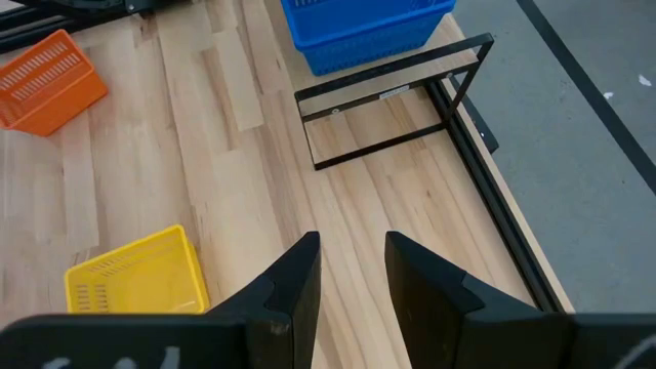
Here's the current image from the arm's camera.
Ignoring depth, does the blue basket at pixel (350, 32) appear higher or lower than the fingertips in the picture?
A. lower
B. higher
B
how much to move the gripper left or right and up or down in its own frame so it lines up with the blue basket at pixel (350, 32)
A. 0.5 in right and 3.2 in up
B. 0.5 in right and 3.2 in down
A
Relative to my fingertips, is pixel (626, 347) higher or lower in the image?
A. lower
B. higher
A
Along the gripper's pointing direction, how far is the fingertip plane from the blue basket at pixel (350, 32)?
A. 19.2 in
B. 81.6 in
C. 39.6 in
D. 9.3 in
D
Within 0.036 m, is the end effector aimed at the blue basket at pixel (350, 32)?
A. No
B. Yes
A
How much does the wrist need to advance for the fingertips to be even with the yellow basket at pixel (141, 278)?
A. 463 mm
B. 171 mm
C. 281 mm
C
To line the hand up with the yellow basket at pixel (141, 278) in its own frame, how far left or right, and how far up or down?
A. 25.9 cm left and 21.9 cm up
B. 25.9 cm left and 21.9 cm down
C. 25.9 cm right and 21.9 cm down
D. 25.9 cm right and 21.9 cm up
B
